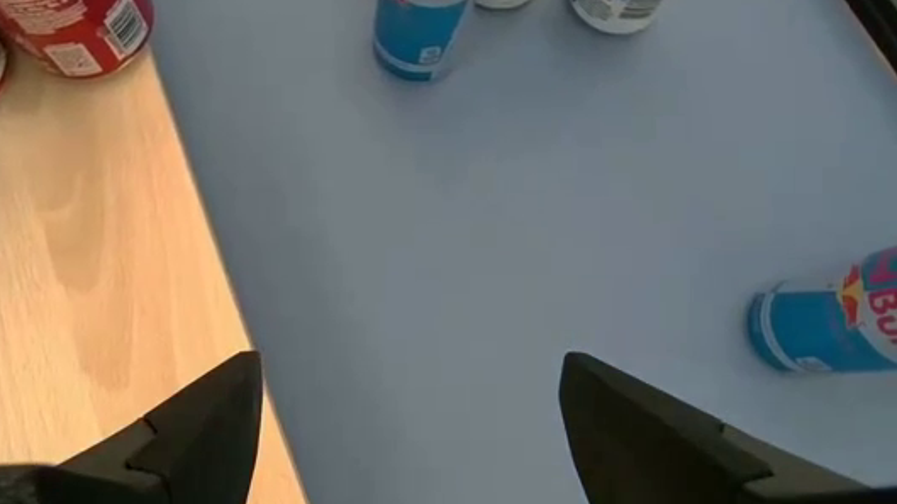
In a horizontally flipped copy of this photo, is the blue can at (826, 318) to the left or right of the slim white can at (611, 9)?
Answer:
Left.
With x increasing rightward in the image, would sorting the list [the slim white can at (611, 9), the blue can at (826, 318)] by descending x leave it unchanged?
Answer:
No.
